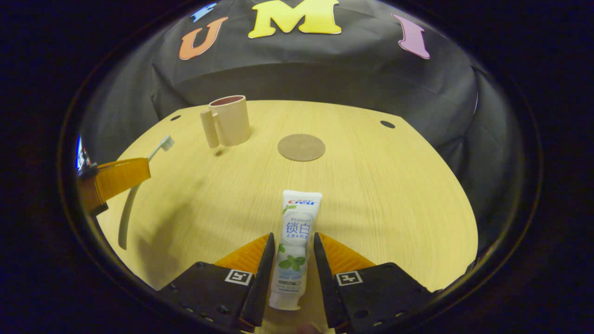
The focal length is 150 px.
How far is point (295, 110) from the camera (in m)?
0.420
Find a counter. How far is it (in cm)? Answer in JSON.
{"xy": [394, 195], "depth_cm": 19.9}
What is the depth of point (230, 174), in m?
0.221
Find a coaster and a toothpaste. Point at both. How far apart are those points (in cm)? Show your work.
Coaster: at (301, 147), depth ≈ 27.7 cm
Toothpaste: at (297, 236), depth ≈ 13.4 cm
Difference in the image plane ≈ 12.6 cm
Depth difference = 27.7 − 13.4 = 14.3 cm
Total distance = √(difference in the image plane² + depth difference²) = √(12.6² + 14.3²) = 19.1 cm
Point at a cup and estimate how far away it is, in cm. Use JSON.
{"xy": [229, 120], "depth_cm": 23.2}
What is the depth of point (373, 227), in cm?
16.1
